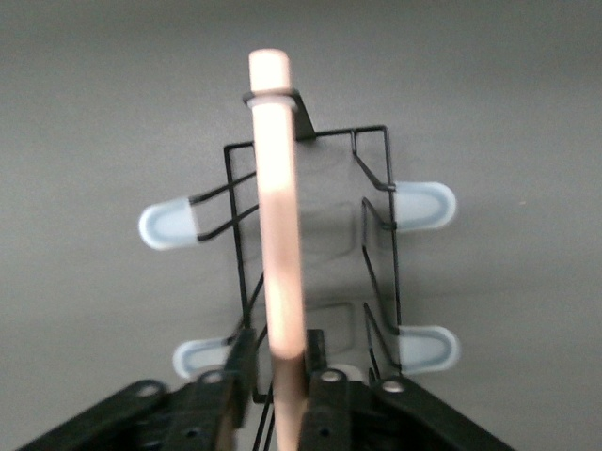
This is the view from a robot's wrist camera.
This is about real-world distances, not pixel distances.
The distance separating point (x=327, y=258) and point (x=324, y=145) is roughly 93 millimeters.
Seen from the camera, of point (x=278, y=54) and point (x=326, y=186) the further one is point (x=326, y=186).
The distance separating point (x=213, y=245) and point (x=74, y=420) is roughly 214 millimeters.
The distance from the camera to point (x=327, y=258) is 305 millimeters.
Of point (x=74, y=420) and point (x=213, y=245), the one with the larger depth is point (x=213, y=245).
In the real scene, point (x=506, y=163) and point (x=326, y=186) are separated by 143 millimeters, point to point.
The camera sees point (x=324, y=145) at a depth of 293 millimeters.
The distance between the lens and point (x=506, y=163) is 287 millimeters.
